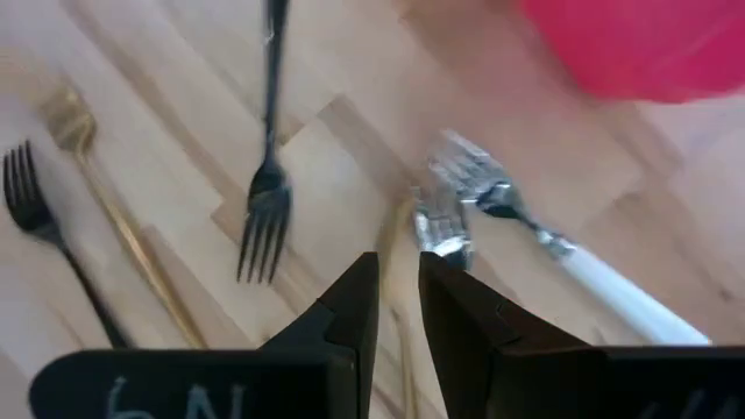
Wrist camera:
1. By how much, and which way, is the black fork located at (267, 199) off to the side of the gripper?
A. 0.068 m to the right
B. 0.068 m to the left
B. 0.068 m to the left
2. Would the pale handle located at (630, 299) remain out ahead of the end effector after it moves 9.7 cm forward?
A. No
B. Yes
A. No
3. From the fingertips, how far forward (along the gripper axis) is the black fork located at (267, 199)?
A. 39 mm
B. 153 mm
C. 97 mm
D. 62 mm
C. 97 mm
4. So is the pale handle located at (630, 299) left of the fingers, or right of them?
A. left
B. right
B. right
